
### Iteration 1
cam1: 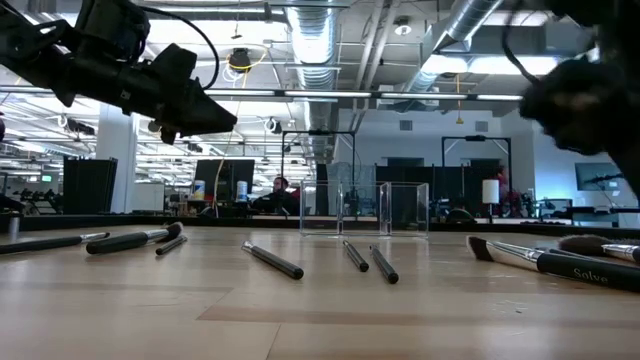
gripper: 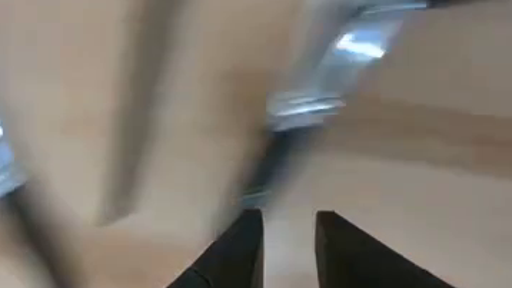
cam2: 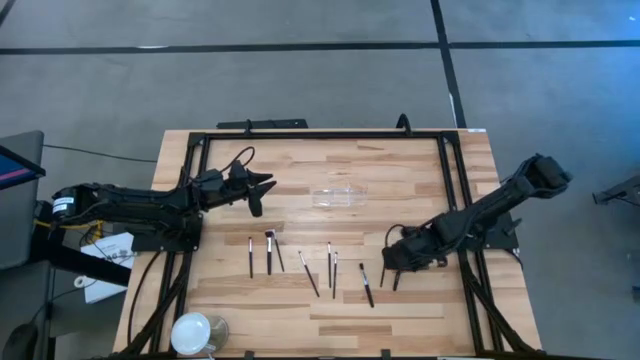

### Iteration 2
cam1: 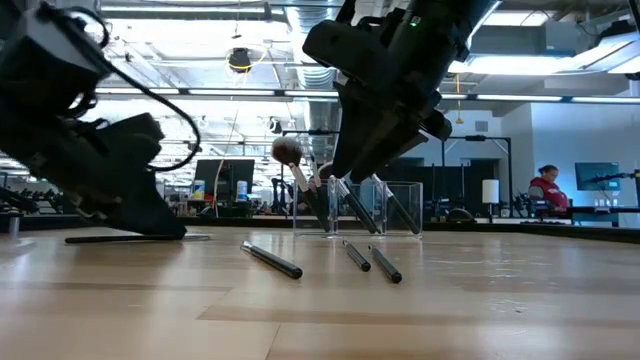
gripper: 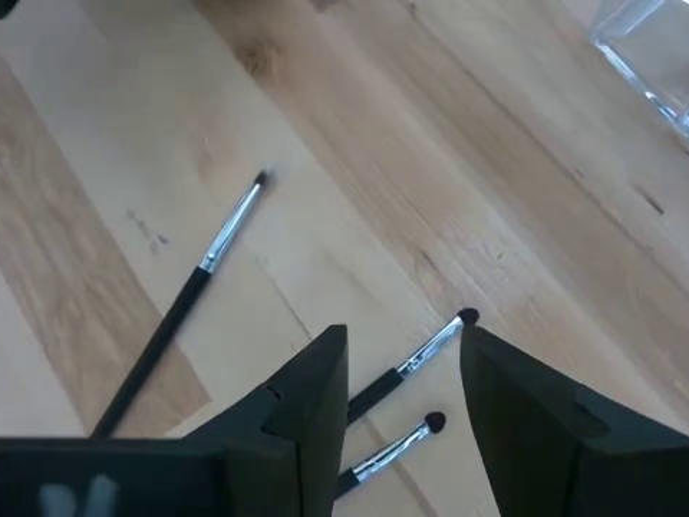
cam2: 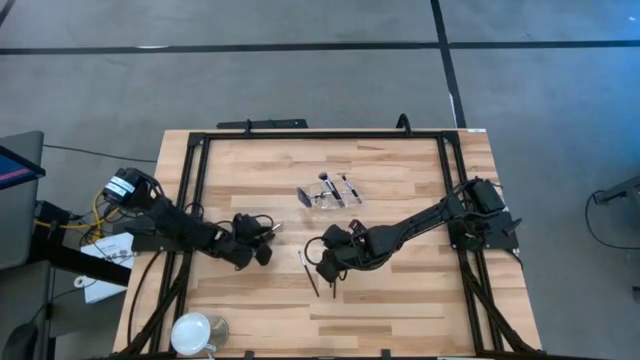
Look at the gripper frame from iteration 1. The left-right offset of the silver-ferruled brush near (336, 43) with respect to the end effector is 14 millimetres to the right.
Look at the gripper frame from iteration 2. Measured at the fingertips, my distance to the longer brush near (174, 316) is 109 millimetres.
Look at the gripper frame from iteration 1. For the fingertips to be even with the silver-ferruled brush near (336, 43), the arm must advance 31 millimetres.
